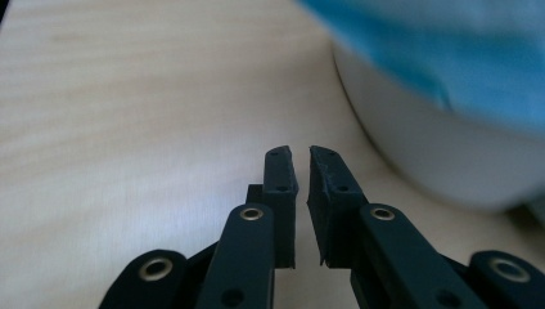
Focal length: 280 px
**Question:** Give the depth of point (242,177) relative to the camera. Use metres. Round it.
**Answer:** 0.14 m

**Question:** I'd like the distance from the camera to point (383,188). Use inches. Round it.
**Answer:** 6 in

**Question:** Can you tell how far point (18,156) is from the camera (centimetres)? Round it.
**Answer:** 14 cm

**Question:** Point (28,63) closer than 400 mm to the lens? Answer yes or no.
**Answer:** yes

